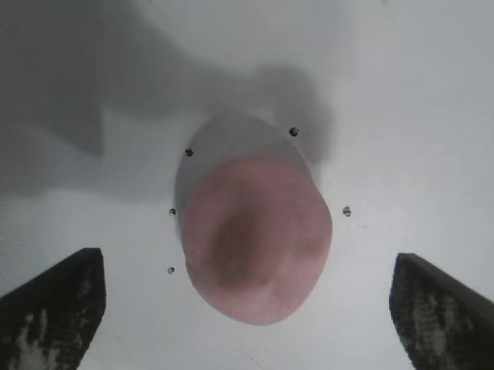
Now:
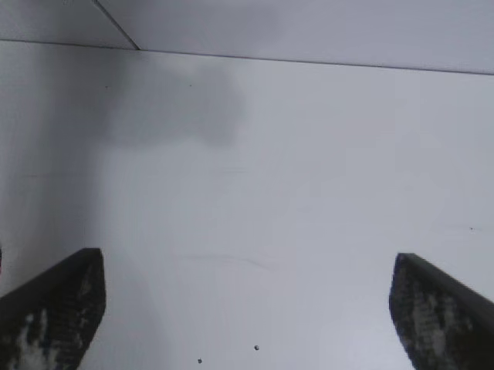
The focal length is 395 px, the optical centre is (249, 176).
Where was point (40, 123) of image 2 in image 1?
out of view
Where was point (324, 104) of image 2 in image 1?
out of view
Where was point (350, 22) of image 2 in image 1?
out of view
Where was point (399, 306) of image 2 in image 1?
on the gripper
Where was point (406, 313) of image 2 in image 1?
on the gripper
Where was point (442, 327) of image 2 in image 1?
on the gripper
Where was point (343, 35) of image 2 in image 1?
out of view
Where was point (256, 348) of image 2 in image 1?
[293, 134]
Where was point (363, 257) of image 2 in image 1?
out of view
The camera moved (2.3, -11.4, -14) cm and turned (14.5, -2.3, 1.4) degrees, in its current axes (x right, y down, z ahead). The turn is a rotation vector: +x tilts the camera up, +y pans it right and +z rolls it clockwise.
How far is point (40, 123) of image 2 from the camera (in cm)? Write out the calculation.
In image 1: out of view, so can't triangulate
Depth ≈ 34.5 cm
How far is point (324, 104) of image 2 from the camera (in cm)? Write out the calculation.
In image 1: out of view, so can't triangulate
Depth ≈ 33.7 cm
